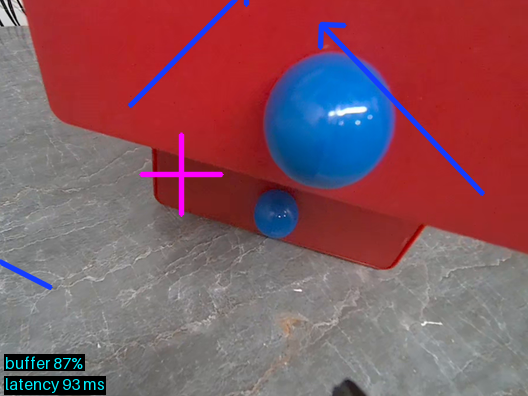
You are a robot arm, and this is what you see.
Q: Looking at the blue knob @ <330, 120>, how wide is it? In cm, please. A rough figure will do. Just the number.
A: 3
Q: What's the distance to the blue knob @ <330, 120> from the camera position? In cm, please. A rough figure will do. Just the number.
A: 9
